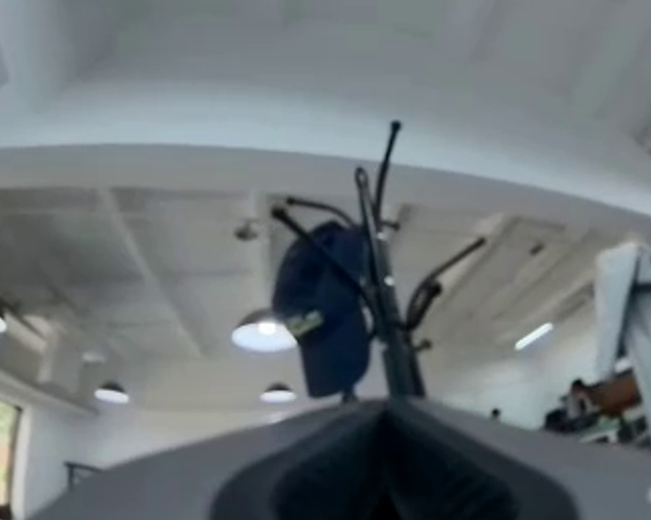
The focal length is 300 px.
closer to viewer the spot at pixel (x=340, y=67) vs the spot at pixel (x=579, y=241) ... spot at pixel (x=340, y=67)
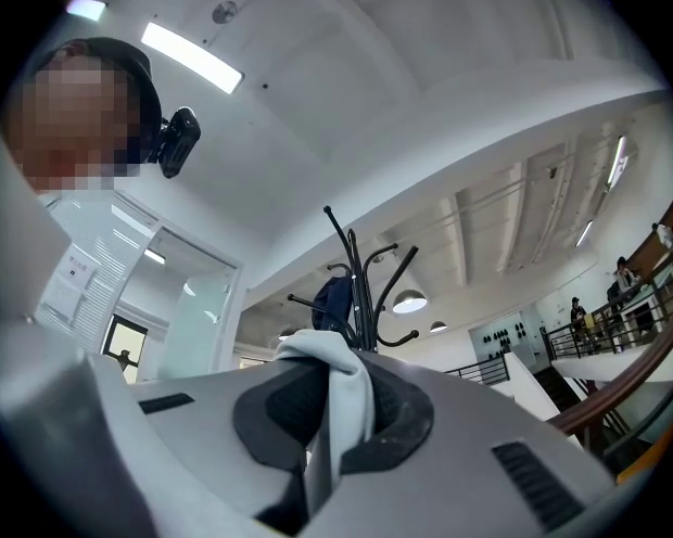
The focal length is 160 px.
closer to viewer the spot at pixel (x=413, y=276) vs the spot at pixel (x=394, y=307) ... spot at pixel (x=394, y=307)
